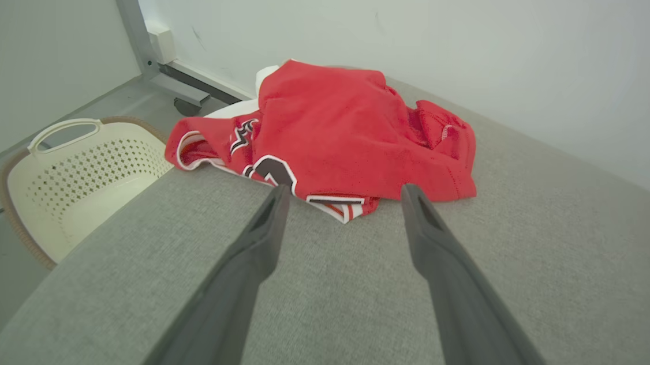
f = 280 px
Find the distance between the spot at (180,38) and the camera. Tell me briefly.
Around 31in.
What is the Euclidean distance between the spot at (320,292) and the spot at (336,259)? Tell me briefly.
It's about 1in.
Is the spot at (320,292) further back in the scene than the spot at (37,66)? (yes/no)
no
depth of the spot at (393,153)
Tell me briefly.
Its depth is about 9in.
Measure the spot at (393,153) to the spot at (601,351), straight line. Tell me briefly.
Roughly 8in.
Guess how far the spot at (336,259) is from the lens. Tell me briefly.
Around 8in.
